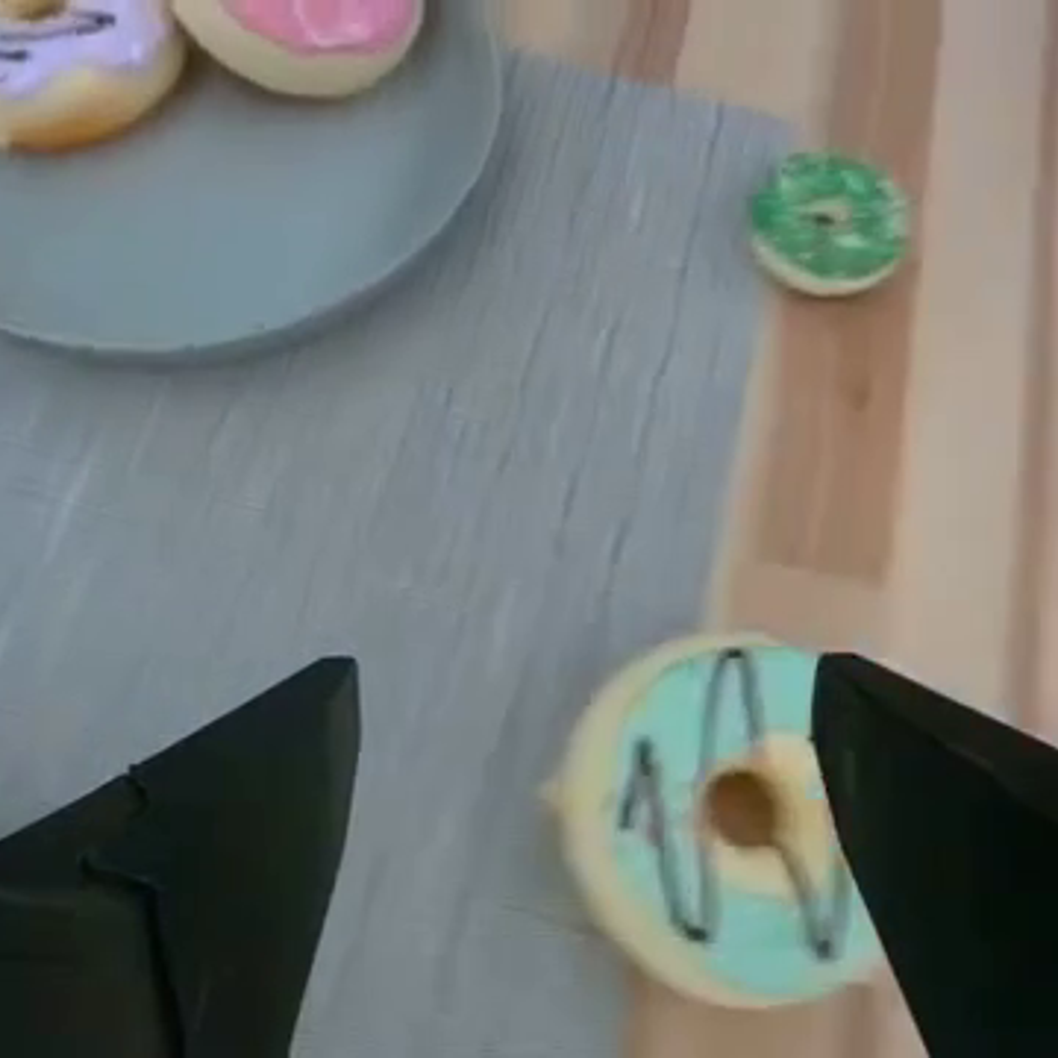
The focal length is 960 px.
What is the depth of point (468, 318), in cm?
28.0
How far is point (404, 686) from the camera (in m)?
0.239
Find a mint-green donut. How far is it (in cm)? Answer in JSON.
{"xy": [830, 221], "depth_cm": 28.0}
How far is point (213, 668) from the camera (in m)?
0.238
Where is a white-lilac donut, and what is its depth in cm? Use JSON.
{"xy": [45, 72], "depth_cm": 26.7}
